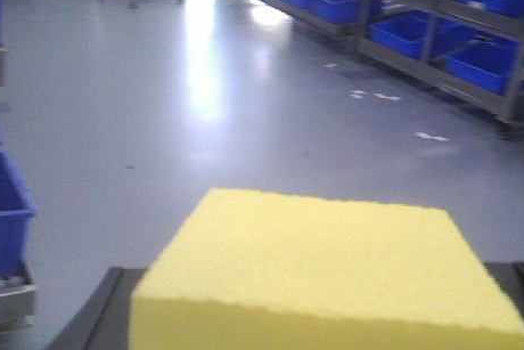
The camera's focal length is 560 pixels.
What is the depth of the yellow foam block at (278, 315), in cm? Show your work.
True size ~ 5.5 cm
Endpoints: (130, 315), (522, 315)
Apparent size = 522 - 130 = 392 px
Distance from the camera = focal length * true size / apparent size = 560 * 5.5 / 392 = 7.9 cm
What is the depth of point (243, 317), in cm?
7.5
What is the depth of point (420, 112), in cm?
313.1
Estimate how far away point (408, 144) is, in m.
2.718
